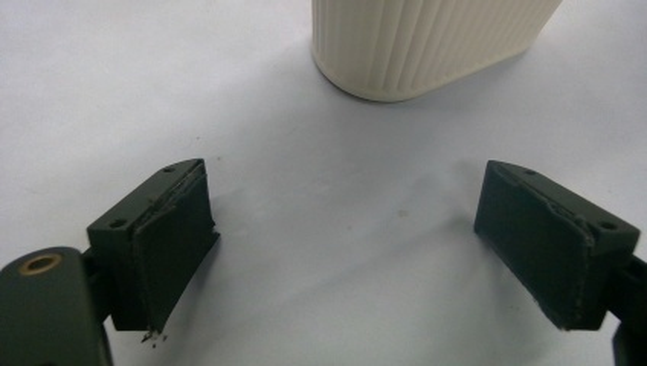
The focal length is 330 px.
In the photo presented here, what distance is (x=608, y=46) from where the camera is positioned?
0.140 metres

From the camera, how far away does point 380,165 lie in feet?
0.374

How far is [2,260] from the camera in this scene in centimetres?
9.9

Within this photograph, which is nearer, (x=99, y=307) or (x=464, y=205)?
(x=99, y=307)

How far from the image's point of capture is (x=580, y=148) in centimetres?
11.8

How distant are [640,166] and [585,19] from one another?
0.075 meters

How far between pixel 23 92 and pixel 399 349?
0.161 meters

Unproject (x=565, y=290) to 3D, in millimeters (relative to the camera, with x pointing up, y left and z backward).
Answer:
(-22, -49, -66)

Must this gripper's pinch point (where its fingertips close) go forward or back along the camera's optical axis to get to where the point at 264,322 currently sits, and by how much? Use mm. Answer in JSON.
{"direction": "back", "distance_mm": 19}

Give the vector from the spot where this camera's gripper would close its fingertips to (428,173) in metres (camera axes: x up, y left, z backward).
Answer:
(0.005, -0.026, -0.001)

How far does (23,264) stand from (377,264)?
82mm

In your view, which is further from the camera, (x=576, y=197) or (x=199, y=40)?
(x=199, y=40)

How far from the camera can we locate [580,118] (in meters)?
0.124

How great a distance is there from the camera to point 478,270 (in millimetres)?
99

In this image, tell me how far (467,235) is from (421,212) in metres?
0.016

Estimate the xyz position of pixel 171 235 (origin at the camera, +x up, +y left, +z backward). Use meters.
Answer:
(-0.011, 0.033, -0.072)

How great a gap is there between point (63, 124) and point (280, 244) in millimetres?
92

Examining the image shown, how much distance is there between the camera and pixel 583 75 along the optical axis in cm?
13.3

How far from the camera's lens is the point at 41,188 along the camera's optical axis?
0.355ft

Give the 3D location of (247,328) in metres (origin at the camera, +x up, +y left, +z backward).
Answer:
(-0.040, 0.021, -0.092)

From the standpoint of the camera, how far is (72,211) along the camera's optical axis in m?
0.105

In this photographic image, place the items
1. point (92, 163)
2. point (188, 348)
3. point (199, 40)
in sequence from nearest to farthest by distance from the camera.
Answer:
point (188, 348)
point (92, 163)
point (199, 40)

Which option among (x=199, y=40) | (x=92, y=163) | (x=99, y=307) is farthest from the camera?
(x=199, y=40)

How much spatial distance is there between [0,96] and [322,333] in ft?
0.477

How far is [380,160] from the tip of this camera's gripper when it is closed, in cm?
1.4

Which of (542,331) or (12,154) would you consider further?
(12,154)

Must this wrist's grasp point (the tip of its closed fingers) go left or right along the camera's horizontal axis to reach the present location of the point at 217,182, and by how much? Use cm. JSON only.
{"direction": "left", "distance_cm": 4.5}
